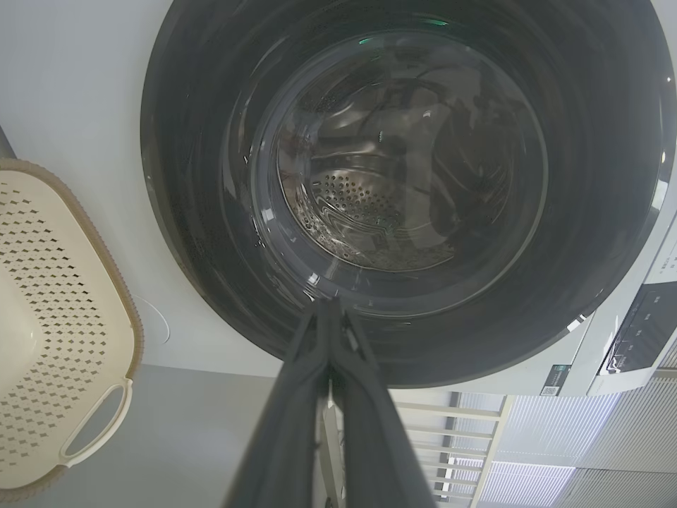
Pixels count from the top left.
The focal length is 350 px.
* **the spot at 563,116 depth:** 27.2 cm
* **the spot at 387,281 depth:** 41.8 cm
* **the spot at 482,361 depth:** 38.4 cm
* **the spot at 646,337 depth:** 39.2 cm
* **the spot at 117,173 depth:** 36.3 cm
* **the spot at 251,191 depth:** 34.6 cm
